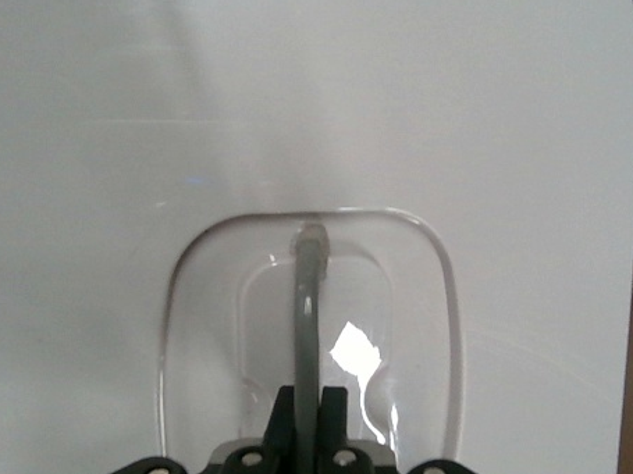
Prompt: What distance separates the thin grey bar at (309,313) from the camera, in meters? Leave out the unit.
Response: 0.148

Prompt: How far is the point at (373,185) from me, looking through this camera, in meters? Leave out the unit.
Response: 0.163

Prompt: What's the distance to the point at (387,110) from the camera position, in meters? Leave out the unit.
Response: 0.160

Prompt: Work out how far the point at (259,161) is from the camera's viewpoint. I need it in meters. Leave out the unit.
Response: 0.157

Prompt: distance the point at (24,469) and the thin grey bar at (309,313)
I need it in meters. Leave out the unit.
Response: 0.098

